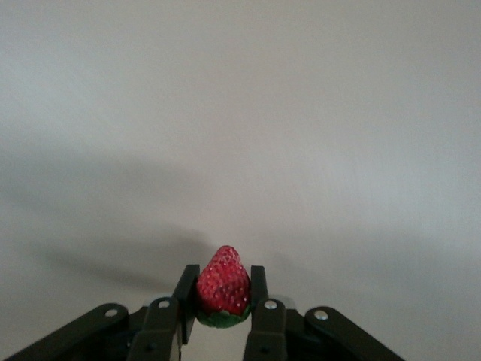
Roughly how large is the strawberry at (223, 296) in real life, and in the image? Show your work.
Actual span ≈ 4.1 cm
Endpoints: (223, 246), (223, 327)
Apparent span = 327 − 246 = 81 px
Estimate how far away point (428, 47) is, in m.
0.211
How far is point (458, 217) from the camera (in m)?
0.215
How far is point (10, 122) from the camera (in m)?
0.196
